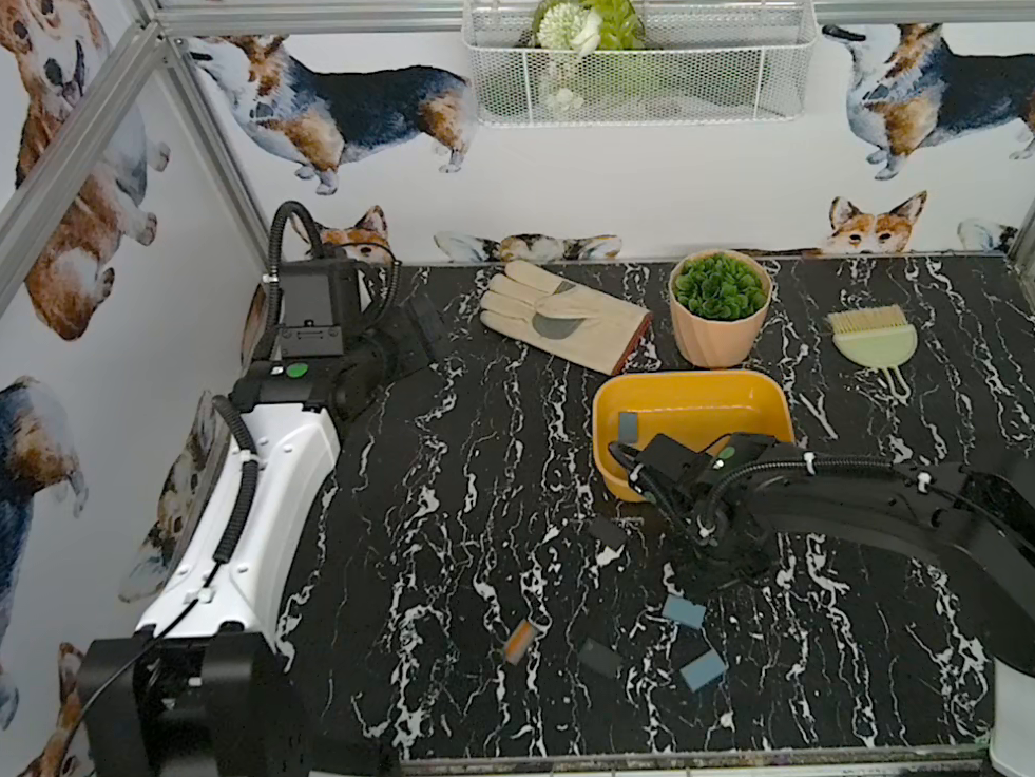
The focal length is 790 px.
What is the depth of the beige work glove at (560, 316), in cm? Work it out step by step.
Actual size ≈ 24.2 cm
Edge pixels: (488, 286), (633, 346)
Apparent size = √((633 - 488)² + (346 - 286)²) = 157 px
Distance = focal length × actual size / apparent size = 790 × 24.2 / 157 = 121.8 cm
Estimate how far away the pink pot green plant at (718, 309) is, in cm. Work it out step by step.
Actual size ≈ 12.8 cm
Edge pixels: (670, 309), (766, 309)
Apparent size = 766 - 670 = 96 px
Distance = focal length × actual size / apparent size = 790 × 12.8 / 96 = 105.3 cm
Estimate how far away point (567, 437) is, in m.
1.043
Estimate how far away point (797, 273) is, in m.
1.238
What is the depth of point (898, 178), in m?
1.169
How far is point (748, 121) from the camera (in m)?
0.930
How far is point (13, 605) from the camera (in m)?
0.708
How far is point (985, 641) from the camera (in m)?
0.519
